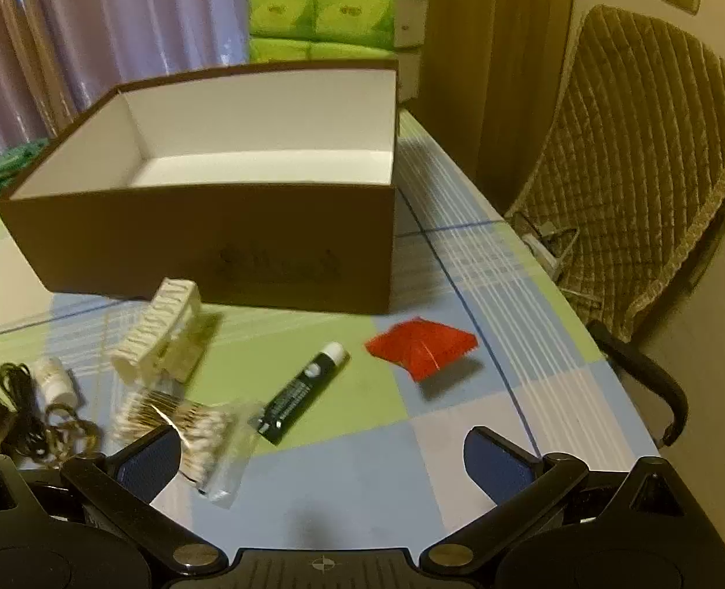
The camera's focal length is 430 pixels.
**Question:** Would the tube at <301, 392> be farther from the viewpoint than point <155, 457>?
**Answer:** Yep

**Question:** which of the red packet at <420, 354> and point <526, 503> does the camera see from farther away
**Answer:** The red packet at <420, 354>

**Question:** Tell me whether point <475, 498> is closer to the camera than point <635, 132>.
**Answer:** Yep

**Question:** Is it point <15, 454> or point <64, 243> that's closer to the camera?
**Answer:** Point <15, 454>

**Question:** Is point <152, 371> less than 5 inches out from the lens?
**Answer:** Nope

